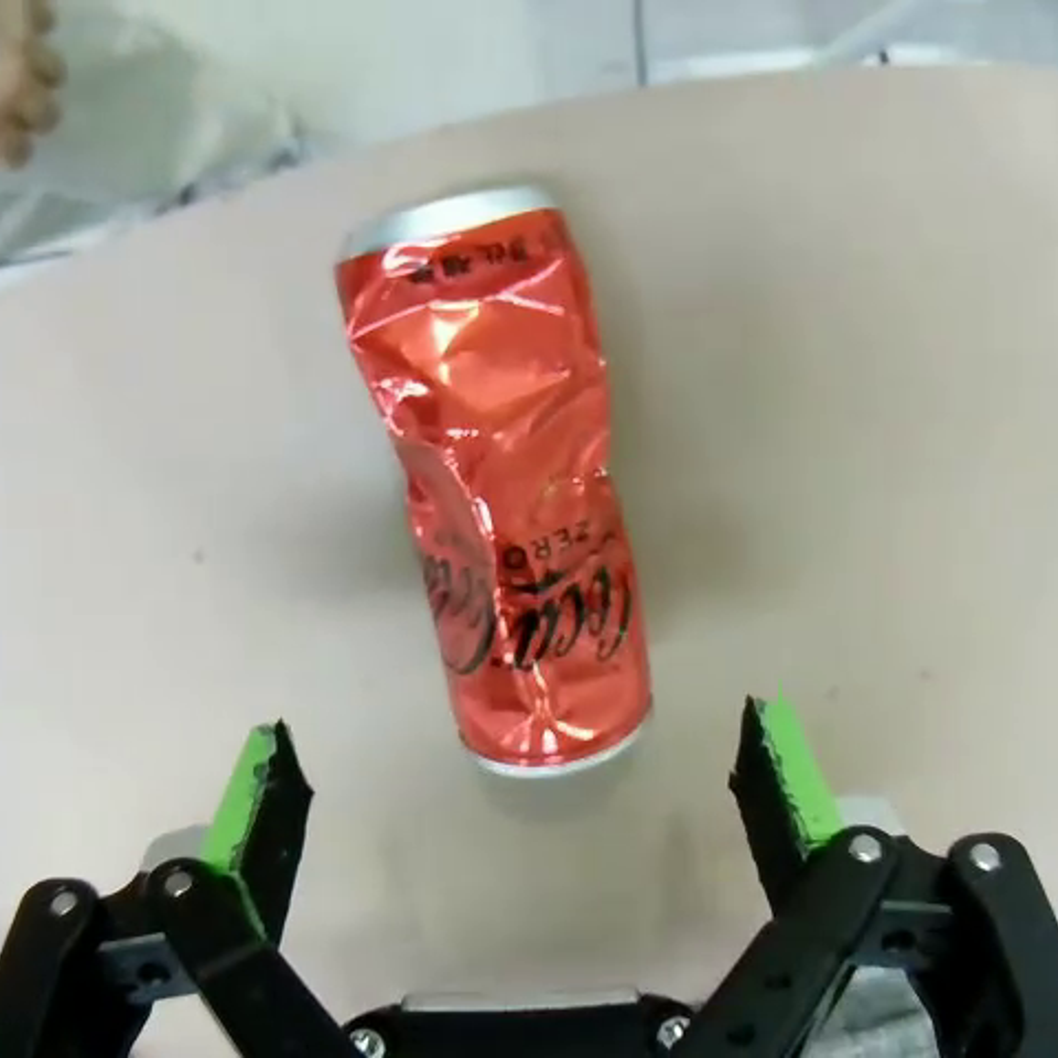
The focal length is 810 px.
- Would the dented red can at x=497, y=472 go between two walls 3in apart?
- Yes
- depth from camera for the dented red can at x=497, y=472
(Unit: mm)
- Roughly 157mm
